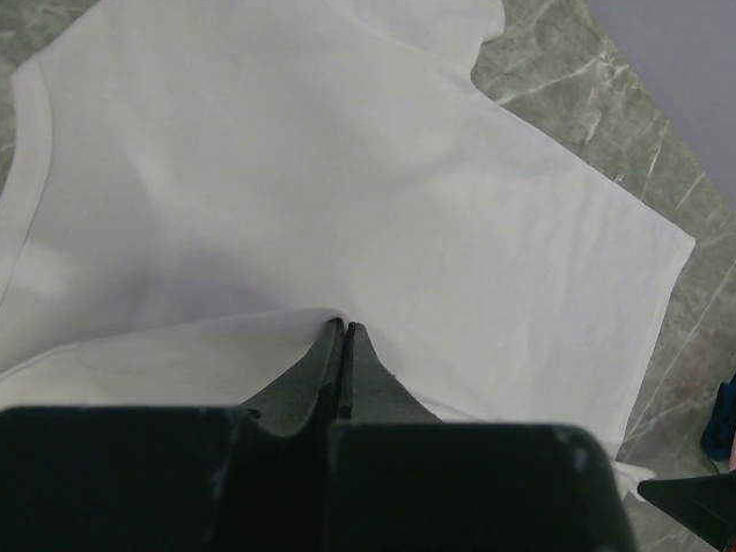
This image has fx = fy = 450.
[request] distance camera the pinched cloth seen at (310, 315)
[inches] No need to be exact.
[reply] 12 in
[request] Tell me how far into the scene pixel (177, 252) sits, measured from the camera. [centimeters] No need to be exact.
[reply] 26 cm
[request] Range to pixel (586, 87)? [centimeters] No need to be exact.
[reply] 39 cm
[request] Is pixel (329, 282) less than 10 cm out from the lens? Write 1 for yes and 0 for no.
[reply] 0
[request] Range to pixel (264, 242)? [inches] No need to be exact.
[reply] 11 in
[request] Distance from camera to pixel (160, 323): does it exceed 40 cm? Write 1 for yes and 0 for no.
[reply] 0
